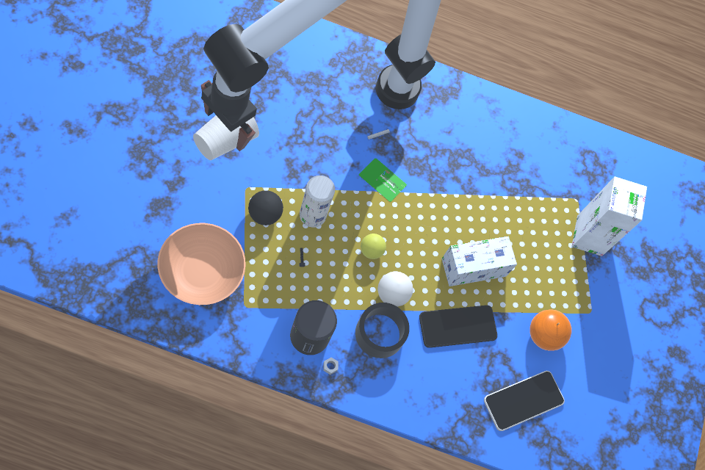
depth at the phone seen at (457, 326): 1.88 m
depth at the ball seen at (373, 246): 1.87 m
depth at the can seen at (313, 327): 1.73 m
depth at the point at (388, 32): 3.10 m
